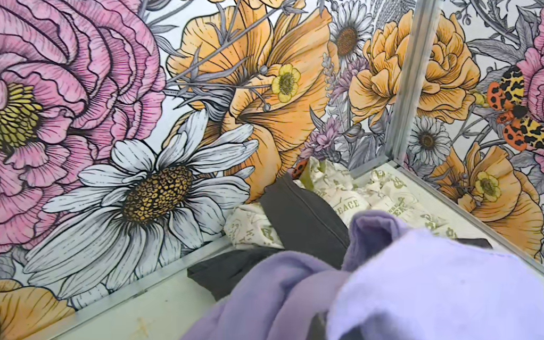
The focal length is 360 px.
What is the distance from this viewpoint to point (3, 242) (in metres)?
0.498

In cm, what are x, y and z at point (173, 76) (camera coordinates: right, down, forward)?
(-12.6, -11.8, 49.8)

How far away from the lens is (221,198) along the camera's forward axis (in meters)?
0.656

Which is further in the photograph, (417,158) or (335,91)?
(417,158)

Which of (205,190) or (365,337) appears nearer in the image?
(365,337)

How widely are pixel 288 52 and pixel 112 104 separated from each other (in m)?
0.261

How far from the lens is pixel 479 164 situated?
0.720 metres

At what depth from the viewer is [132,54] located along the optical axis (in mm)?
457

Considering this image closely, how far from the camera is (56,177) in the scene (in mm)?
489

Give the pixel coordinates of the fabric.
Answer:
(445, 321)

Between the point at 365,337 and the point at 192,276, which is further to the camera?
the point at 192,276

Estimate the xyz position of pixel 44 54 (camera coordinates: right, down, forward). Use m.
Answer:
(-0.232, -0.116, 0.414)

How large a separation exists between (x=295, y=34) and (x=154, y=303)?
43.7cm

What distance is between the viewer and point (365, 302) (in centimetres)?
8.6

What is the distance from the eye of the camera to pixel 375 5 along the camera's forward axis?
2.057ft

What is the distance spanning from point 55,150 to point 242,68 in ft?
0.818

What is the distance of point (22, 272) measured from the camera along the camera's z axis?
53.2 centimetres

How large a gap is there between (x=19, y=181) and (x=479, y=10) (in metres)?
0.755
